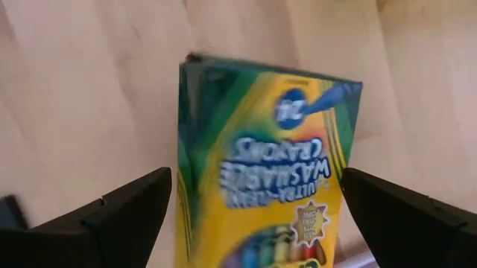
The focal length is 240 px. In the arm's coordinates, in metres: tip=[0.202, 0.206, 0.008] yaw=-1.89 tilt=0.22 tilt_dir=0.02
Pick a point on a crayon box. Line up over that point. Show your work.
Crayon box: pixel (267, 115)
Spot straight below the gripper: (259, 176)
Offset right in the picture: about 0.002 m
Offset up in the picture: about 0.029 m
Picture right, in the arm's axes = (cos(yaw), sin(yaw)) = (cos(-1.89), sin(-1.89)) = (-0.314, -0.949)
Picture up, in the arm's axes = (-sin(yaw), cos(yaw)) = (0.949, -0.314)
Move = offset right * picture right + offset up * picture up = 0.002 * (-0.314, -0.949) + 0.029 * (0.949, -0.314) = (0.027, -0.011) m
Target = tip + move = (0.202, 0.206) + (0.027, -0.011) = (0.229, 0.195) m
Length of the move = sqrt(0.027^2 + (-0.011)^2) = 0.029 m
Already lined up (within 0.02 m)? 0.029 >= 0.02, so no
